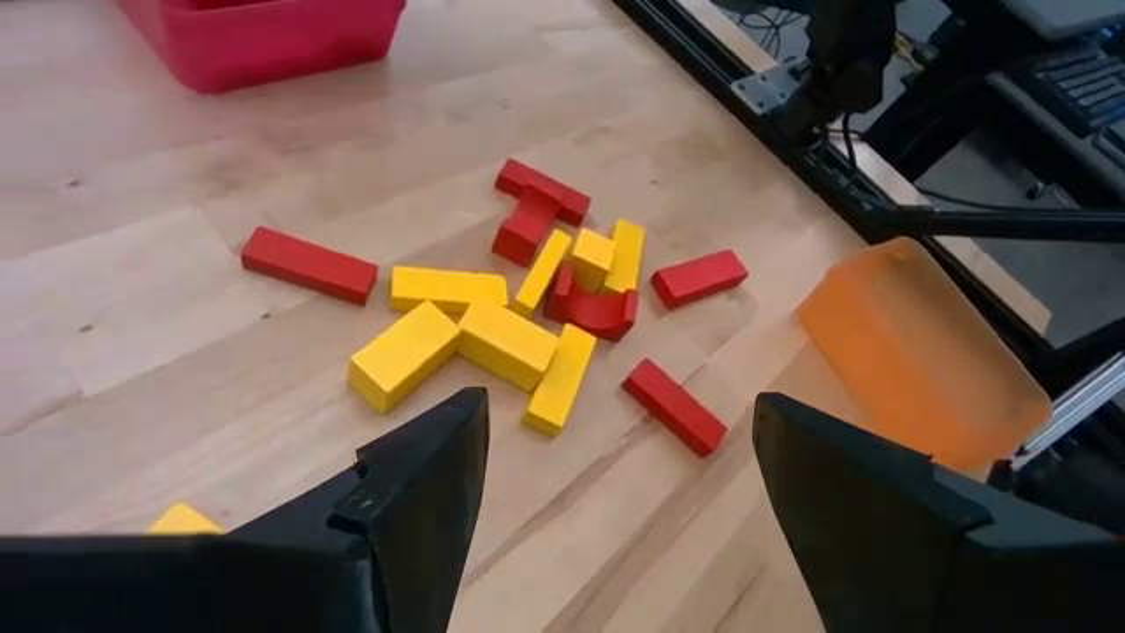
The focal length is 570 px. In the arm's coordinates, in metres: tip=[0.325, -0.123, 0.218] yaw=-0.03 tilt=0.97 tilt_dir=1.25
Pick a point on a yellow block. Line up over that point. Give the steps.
Yellow block: pixel (412, 349)
Spot straight below the gripper: (413, 581)
Offset right in the image ≈ -0.022 m
Offset up in the image ≈ 0.119 m
Image right, in the arm's axes = (cos(yaw), sin(yaw)) = (cos(-0.03), sin(-0.03)) = (1.000, -0.030)
Image up, in the arm's axes = (-sin(yaw), cos(yaw)) = (0.030, 1.000)
Move = offset right * image right + offset up * image up = -0.022 * (1.000, -0.030) + 0.119 * (0.030, 1.000) = (-0.018, 0.120) m
Goal = tip + move = (0.325, -0.123) + (-0.018, 0.120) = (0.307, -0.003) m
Length of the move = sqrt((-0.018)^2 + 0.120^2) = 0.121 m
Lined up to begin with (within 0.02 m)? 0.121 >= 0.02, so no
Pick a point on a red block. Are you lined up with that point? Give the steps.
Red block: pixel (651, 385)
Spot straight below the gripper: (413, 581)
Offset right in the image ≈ 0.140 m
Offset up in the image ≈ 0.129 m
Image right, in the arm's axes = (cos(yaw), sin(yaw)) = (cos(-0.03), sin(-0.03)) = (1.000, -0.030)
Image up, in the arm's axes = (-sin(yaw), cos(yaw)) = (0.030, 1.000)
Move = offset right * image right + offset up * image up = 0.140 * (1.000, -0.030) + 0.129 * (0.030, 1.000) = (0.144, 0.125) m
Goal = tip + move = (0.325, -0.123) + (0.144, 0.125) = (0.469, 0.002) m
Length of the move = sqrt(0.144^2 + 0.125^2) = 0.191 m
Lined up (within 0.02 m)? 0.191 >= 0.02, so no
